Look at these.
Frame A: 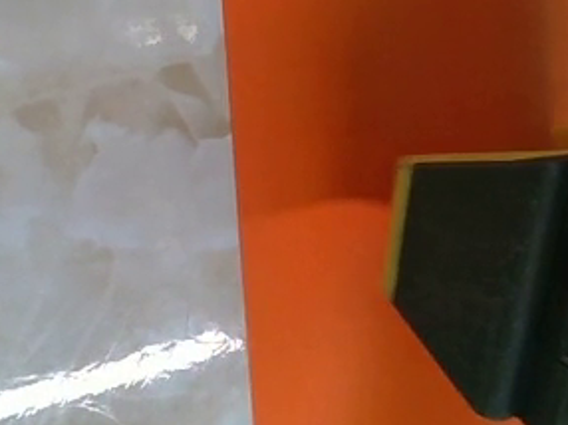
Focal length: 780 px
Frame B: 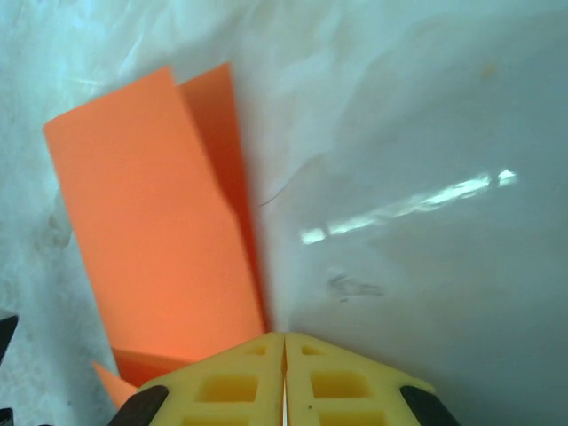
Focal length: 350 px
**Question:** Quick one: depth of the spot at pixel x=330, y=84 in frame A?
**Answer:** Approx. 0.213m.

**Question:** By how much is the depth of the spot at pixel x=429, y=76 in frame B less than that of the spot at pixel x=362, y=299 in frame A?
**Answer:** 0.172m.

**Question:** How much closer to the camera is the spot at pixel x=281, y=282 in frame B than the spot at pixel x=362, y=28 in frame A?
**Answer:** 0.121m.

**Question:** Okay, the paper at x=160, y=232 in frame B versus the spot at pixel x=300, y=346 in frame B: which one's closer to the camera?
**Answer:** The spot at pixel x=300, y=346 in frame B.

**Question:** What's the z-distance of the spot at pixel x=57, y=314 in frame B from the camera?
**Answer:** Approx. 0.207m.

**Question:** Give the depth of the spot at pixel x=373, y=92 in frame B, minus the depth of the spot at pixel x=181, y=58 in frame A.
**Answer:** -0.113m.

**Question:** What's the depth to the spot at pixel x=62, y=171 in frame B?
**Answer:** Approx. 0.168m.

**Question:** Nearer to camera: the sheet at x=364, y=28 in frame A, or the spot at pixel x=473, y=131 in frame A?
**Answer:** The sheet at x=364, y=28 in frame A.

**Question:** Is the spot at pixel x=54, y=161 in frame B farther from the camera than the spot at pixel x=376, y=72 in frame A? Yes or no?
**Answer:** No.

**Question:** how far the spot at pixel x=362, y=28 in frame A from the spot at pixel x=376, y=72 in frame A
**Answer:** Approx. 0.014m.

